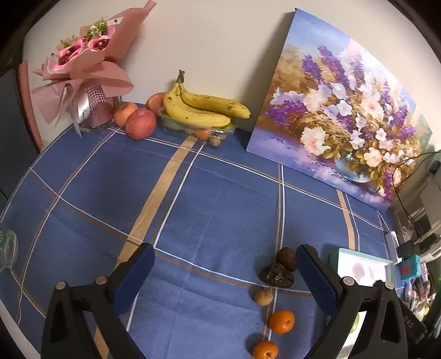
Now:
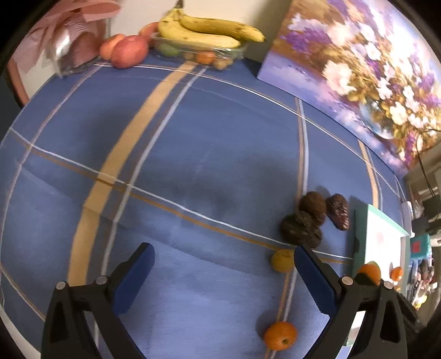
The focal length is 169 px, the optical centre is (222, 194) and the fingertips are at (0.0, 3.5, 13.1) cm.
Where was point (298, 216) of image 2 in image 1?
[272, 267]
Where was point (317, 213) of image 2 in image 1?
[289, 263]
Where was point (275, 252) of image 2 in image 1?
[257, 292]
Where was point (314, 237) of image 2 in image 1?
[287, 280]
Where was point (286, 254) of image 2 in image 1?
[265, 293]
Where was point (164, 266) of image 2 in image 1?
[179, 302]
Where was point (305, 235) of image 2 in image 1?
[278, 280]
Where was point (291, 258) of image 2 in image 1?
[270, 296]
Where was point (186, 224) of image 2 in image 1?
[194, 274]
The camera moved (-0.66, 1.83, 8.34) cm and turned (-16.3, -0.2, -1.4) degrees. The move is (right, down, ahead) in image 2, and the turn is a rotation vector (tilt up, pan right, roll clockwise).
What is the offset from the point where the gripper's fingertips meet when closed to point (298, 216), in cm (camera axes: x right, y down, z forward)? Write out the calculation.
Same point in image 1: (272, 267)
Lens distortion: noticeable, but triangulation still works here
With the camera's turn undone = (272, 267) rotated by (16.3, 0.2, 1.4) degrees = (268, 216)
Parallax in x = 268 - 298 = -30 px
Pixels from centre = 268 - 222 = 46 px
Depth = (focal length * move right - pixels from centre * move ahead) / parallax = (169 * (-0.66) - 46 * 8.34) / (-30) = (-111.54 - 383.64) / (-30) = -495.18 / (-30) = 16.5 cm
Right of the camera ≈ 8.0 cm
Down from the camera ≈ 2.3 cm
Offset = (right, down, depth) - fingertips = (8.0, 2.3, 16.5) - (0.0, 3.5, 13.1) = (8.0, -1.2, 3.4) cm
Between the fingers? no
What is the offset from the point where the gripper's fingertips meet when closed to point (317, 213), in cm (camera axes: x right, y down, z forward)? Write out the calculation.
Same point in image 1: (289, 263)
Lens distortion: too large to triangulate
Estimated depth ≈ 17.4 cm
Right of the camera ≈ 11.1 cm
Down from the camera ≈ 2.3 cm
Offset = (right, down, depth) - fingertips = (11.1, 2.3, 17.4) - (0.0, 3.5, 13.1) = (11.1, -1.2, 4.3) cm
Between the fingers? no
